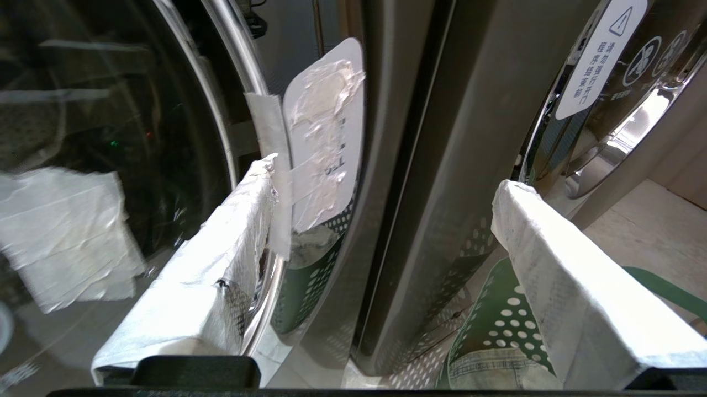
depth of point <36, 26>:
5 inches.
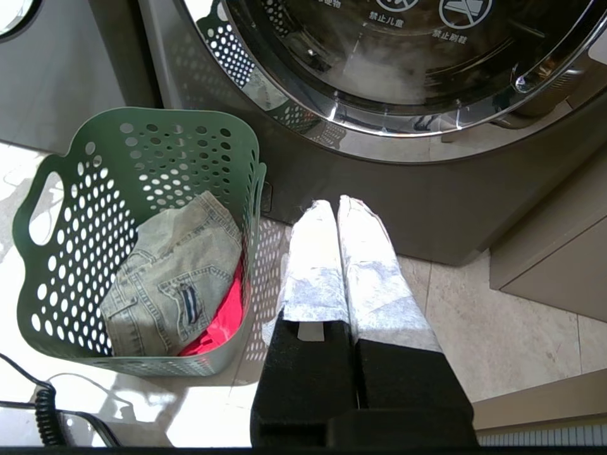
depth of point <86, 346>:
23 inches.
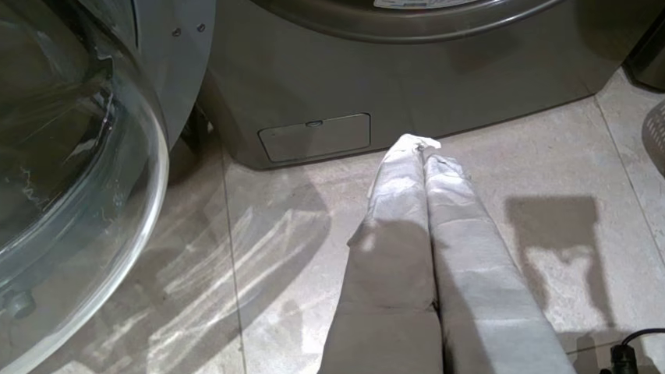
depth of point <387, 134>:
31 inches.
